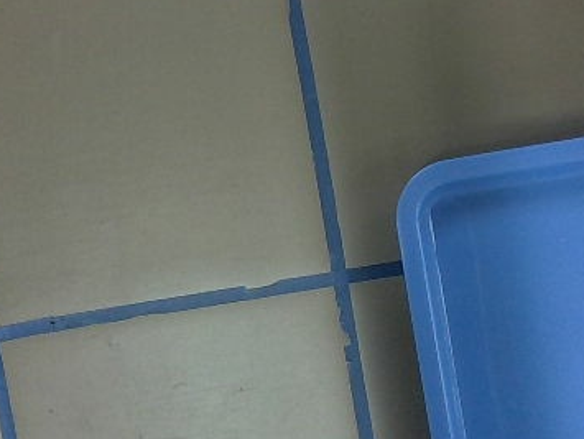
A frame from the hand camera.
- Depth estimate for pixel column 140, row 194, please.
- Around 20.2 inches.
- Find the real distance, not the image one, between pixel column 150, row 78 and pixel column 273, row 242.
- Around 5.3 inches.
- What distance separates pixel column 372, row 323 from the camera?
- Around 20.1 inches.
